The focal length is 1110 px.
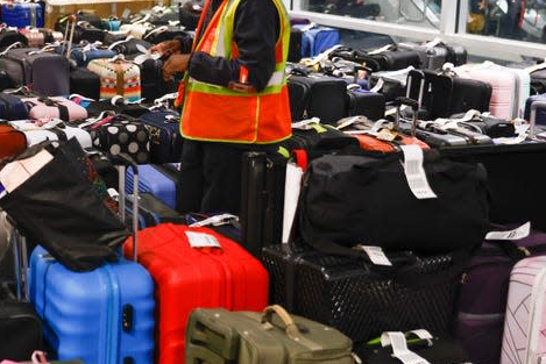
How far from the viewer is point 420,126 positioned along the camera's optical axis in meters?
5.32

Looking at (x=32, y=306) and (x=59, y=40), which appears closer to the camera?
(x=32, y=306)

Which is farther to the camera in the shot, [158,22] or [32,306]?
[158,22]

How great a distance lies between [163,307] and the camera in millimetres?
3147

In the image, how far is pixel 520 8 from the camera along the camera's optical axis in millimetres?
9887

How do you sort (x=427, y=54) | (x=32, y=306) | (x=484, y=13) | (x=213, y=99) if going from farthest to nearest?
(x=484, y=13) → (x=427, y=54) → (x=213, y=99) → (x=32, y=306)

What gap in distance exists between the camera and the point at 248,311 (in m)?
3.15

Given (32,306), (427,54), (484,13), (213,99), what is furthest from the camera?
(484,13)

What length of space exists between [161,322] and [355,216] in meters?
0.63

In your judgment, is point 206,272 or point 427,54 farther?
point 427,54

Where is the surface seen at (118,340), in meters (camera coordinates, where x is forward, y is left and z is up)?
(3.09, 0.43, -0.44)

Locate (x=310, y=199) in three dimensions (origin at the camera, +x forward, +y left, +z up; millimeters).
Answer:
(3177, -105, -50)

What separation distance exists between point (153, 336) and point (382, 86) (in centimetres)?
408

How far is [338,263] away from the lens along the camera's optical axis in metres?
3.15

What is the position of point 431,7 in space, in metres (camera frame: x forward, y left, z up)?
(10.97, -1.54, 1.70)

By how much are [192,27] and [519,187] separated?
23.4 feet

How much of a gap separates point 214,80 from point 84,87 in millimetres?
3499

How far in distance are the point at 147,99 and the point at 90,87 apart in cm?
49

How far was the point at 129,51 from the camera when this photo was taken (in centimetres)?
846

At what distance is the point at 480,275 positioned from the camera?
337cm

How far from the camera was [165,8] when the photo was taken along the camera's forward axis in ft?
40.8

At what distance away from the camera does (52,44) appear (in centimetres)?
842

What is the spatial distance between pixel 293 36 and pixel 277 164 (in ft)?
20.6
